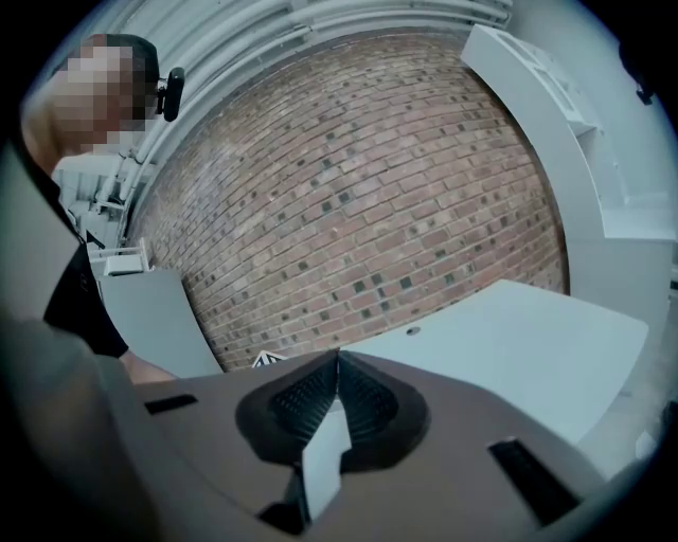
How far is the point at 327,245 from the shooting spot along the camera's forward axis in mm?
639

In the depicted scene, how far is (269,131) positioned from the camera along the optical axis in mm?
612

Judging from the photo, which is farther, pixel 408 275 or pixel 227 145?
pixel 227 145

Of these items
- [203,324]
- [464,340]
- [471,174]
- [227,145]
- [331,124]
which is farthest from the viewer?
[203,324]

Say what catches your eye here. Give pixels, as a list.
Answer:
- table (510, 340)

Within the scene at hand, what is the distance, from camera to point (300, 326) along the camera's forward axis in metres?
0.70

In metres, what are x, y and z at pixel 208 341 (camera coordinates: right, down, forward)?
(-0.901, 0.478, 0.842)

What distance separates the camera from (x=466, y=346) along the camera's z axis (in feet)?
1.15

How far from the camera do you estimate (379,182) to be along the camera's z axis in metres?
0.58

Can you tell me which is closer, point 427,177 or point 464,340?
point 464,340

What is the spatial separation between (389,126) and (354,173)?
0.919ft

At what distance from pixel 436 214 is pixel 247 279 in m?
0.90

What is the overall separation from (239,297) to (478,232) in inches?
45.52

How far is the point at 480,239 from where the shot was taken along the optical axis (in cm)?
54.0

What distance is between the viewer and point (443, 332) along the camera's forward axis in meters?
0.46

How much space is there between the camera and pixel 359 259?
24.69 inches

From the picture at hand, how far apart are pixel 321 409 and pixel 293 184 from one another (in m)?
0.74

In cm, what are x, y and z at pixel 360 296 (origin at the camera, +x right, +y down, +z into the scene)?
(7.8, 10.7, 64.4)
